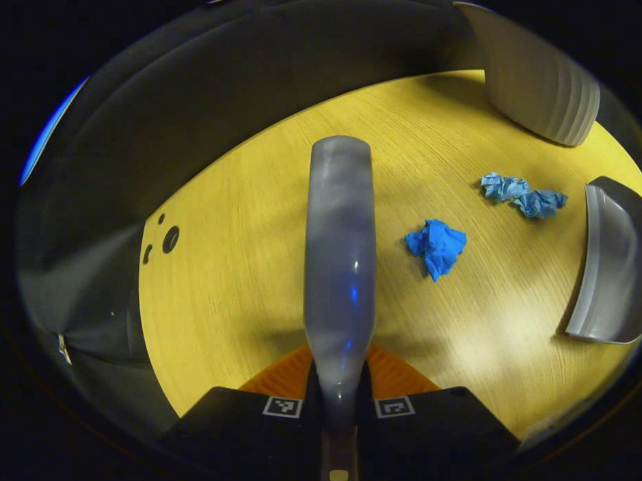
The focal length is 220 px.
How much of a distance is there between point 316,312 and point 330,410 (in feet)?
0.181

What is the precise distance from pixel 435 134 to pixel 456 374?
26.2 centimetres

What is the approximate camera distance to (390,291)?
6.25 inches

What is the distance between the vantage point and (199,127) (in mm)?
228

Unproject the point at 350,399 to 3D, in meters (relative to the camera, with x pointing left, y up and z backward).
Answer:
(-0.011, -0.079, -0.072)

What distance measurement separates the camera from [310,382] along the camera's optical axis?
75 millimetres

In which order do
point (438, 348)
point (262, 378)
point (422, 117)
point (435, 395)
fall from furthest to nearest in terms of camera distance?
point (422, 117)
point (438, 348)
point (262, 378)
point (435, 395)

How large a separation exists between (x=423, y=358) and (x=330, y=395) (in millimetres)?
99

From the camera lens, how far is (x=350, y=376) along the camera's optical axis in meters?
0.077

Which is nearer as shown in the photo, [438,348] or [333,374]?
[333,374]

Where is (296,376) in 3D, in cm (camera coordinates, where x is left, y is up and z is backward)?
(1.3, -6.9, -8.1)

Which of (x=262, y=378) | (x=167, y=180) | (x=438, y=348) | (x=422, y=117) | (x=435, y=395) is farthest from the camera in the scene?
(x=167, y=180)

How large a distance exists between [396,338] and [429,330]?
0.087 feet

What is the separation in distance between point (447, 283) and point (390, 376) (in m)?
0.101

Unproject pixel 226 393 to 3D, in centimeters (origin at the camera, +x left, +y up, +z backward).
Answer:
(3.9, -6.6, -5.9)

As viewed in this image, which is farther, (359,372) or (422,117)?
(422,117)

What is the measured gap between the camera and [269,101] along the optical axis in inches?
9.16

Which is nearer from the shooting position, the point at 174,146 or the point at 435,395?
the point at 435,395

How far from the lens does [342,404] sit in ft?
0.229

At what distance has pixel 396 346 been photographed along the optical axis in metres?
0.143

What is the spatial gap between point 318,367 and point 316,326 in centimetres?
2.4

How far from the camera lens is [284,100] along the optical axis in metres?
0.241

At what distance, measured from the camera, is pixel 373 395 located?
63 millimetres
